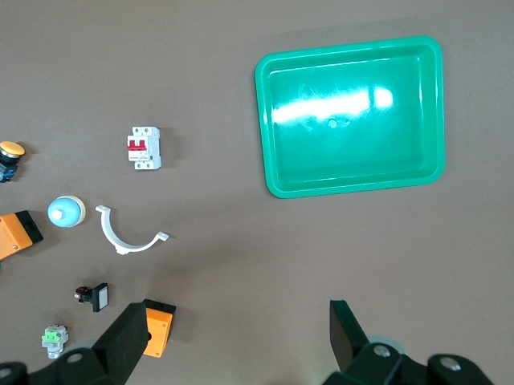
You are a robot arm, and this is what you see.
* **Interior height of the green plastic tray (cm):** 2.4
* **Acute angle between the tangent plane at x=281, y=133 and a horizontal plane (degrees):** 0
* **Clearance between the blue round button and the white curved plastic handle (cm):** 2.6
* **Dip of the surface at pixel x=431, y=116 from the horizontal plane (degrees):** 52
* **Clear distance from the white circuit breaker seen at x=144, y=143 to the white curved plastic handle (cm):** 10.9
